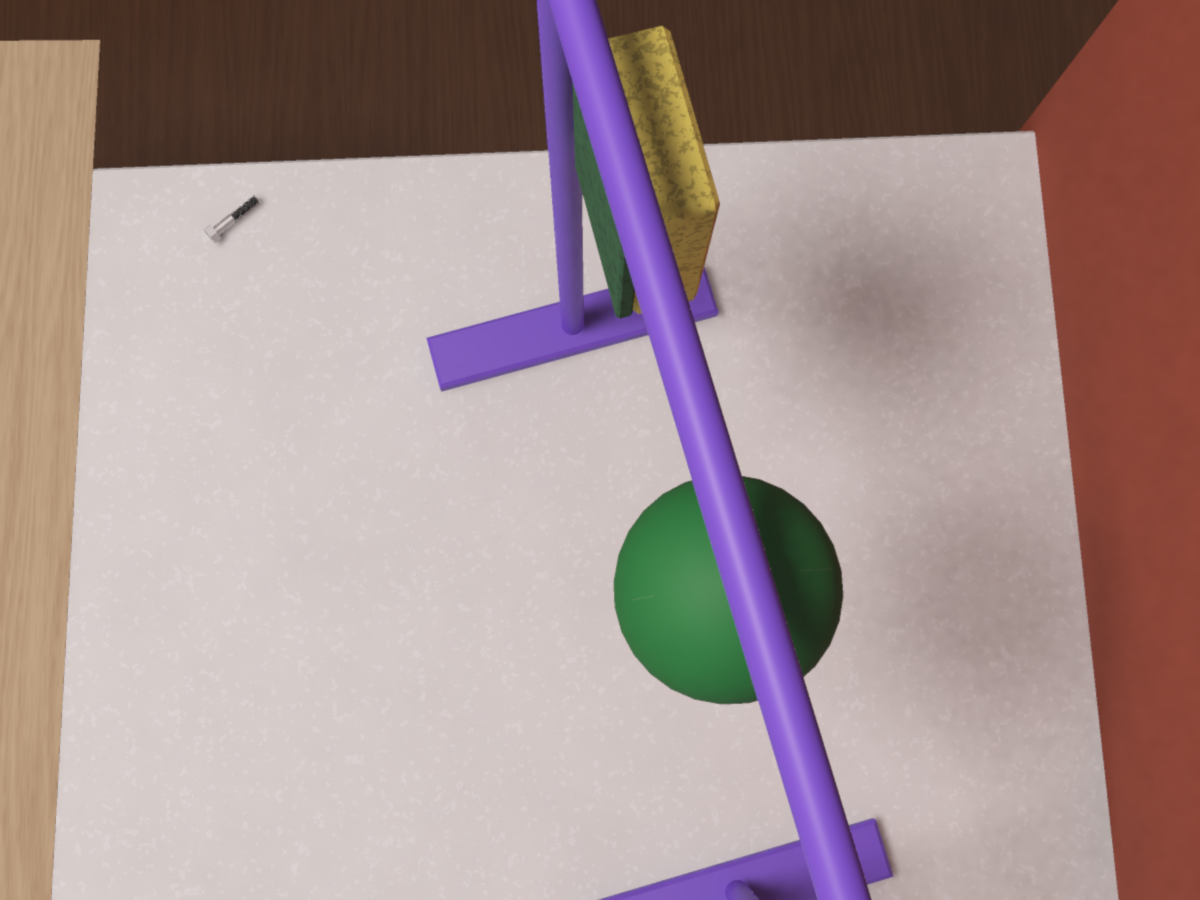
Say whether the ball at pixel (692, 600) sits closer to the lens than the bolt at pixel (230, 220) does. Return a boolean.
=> true
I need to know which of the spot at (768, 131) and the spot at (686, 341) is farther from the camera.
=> the spot at (768, 131)
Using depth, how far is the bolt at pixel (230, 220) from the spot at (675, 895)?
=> about 44.0 cm
